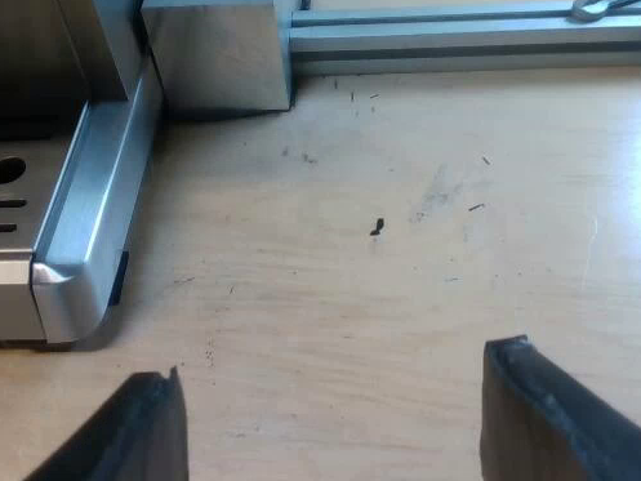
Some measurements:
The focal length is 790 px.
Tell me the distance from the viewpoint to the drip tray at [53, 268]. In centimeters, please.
36.1
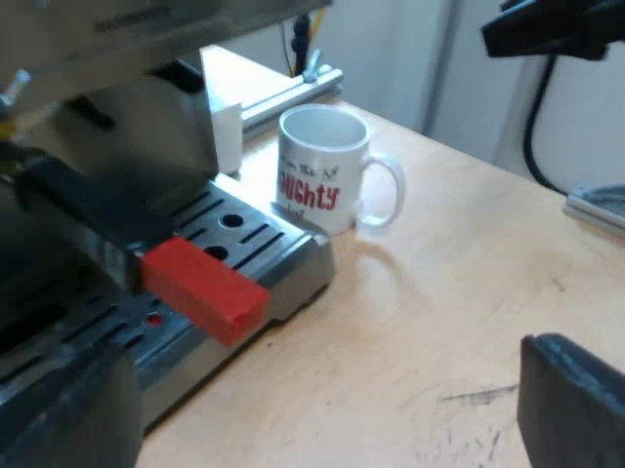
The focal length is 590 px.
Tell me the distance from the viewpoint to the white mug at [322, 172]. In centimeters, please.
50.3
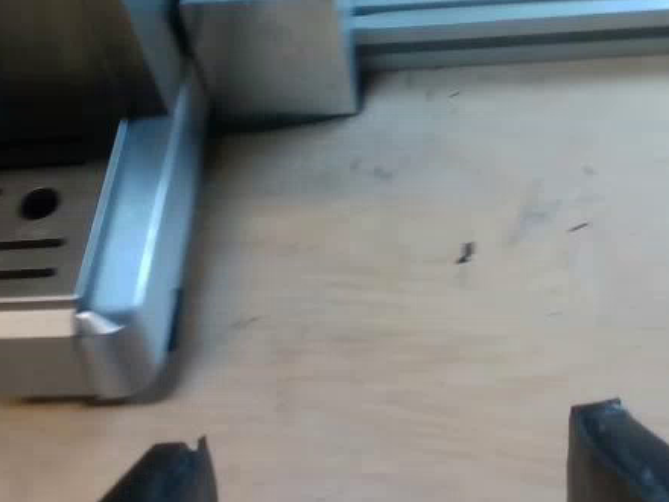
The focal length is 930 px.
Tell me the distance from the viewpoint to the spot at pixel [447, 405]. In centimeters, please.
39.2
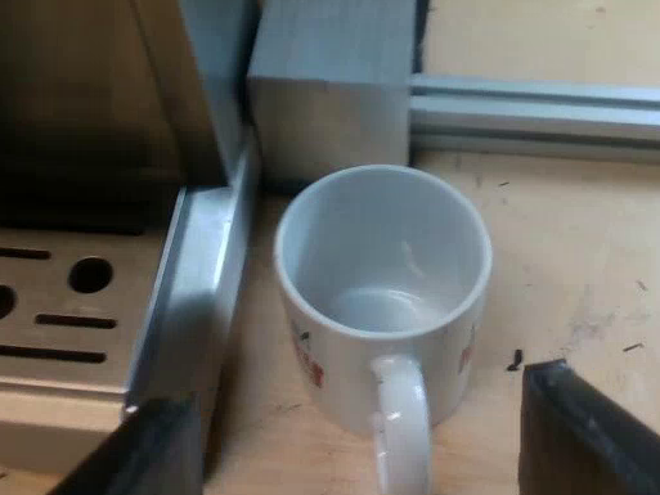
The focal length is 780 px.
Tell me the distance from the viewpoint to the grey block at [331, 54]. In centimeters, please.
37.6
